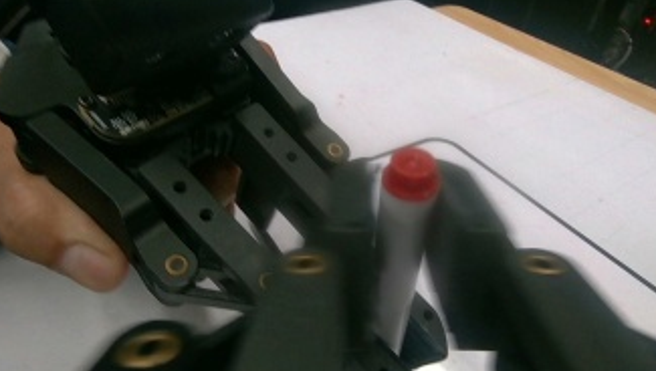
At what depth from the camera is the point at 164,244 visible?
115 mm

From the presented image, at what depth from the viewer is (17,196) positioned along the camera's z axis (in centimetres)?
12.4

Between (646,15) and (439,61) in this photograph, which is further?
(646,15)

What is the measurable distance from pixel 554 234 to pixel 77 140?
0.241 meters

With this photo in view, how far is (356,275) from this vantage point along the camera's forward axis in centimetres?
8.0

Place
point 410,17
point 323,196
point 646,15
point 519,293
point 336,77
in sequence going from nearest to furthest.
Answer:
point 519,293
point 323,196
point 336,77
point 410,17
point 646,15

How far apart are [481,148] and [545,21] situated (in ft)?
4.725

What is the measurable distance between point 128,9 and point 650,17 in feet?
6.691

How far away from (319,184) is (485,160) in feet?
0.693

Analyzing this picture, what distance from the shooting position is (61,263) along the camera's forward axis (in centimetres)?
12.3

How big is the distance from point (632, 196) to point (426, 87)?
0.191m

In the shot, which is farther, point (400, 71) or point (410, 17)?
point (410, 17)

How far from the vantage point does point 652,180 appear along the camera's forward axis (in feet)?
0.964

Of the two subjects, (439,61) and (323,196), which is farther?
(439,61)

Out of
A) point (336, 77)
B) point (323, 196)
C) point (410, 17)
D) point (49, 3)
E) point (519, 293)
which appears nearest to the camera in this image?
point (519, 293)

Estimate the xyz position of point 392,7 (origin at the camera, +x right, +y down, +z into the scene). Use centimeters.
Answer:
(8.5, -23.3, 56.6)

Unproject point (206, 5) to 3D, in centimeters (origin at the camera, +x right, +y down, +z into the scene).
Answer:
(-3.1, -4.7, 11.5)

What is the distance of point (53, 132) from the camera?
0.114 meters

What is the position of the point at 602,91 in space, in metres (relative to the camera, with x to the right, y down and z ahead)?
(0.262, -0.090, 0.396)

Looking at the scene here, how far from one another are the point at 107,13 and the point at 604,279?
24.7cm

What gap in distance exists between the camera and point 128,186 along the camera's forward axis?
11.4cm

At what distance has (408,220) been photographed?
0.274ft

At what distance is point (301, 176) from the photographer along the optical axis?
135mm
